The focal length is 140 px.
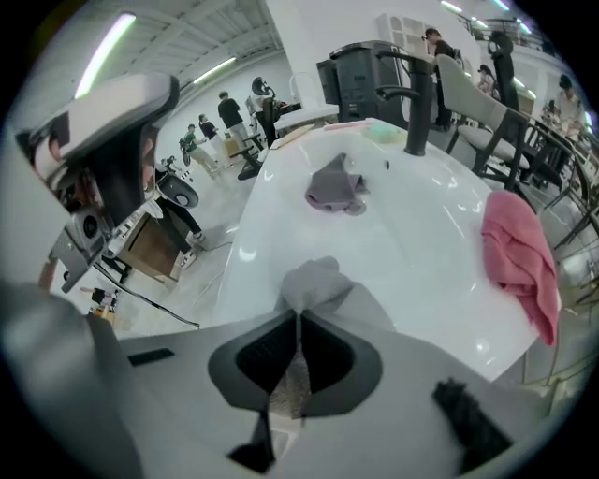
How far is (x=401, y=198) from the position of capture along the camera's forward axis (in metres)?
0.239

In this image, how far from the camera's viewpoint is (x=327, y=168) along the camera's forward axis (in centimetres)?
41.5

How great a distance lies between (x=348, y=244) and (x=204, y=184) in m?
3.481

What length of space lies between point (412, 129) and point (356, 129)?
0.246m

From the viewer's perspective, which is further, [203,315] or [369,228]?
[203,315]

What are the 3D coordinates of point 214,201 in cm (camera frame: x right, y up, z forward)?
(-155.6, 70.2, 222.2)

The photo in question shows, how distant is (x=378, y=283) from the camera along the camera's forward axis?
0.231 metres

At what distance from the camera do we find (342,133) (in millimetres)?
384

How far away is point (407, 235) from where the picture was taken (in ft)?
0.776

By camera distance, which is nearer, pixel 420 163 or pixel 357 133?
pixel 420 163

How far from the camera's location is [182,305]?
1.138m

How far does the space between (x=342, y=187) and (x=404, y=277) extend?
261mm

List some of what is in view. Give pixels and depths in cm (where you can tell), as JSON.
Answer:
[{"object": "dark grey towel", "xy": [334, 190], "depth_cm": 35.4}, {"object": "light grey towel", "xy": [318, 280]}]

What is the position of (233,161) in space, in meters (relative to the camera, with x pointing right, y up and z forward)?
(-1.967, 2.282, 3.480)

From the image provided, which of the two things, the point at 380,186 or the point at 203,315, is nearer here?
the point at 380,186

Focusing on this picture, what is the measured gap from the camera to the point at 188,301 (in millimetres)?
1146

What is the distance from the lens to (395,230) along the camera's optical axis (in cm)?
26.4

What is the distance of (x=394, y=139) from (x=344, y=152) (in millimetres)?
193
